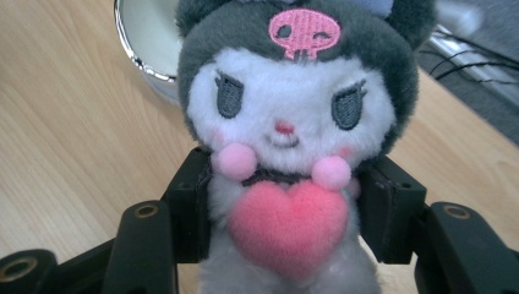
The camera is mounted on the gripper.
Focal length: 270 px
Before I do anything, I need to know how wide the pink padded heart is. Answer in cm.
2.8 cm
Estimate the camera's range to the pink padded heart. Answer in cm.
6.9 cm
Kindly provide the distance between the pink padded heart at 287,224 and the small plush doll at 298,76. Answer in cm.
3.8 cm
